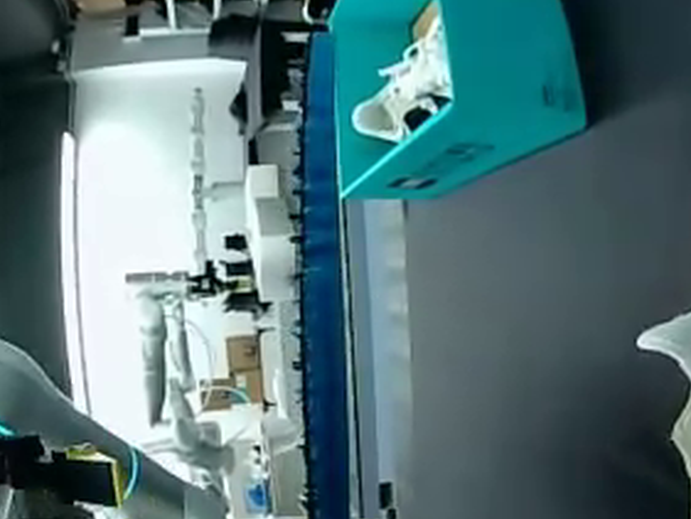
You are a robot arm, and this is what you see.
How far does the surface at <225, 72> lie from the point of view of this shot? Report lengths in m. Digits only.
4.799
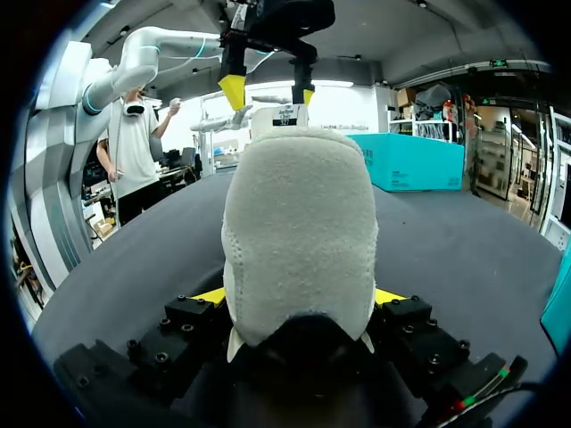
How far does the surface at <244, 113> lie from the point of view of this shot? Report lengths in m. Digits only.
1.399
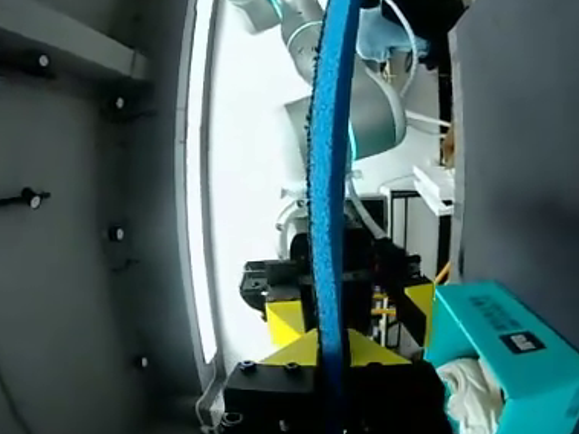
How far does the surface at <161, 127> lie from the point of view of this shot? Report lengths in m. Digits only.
2.926
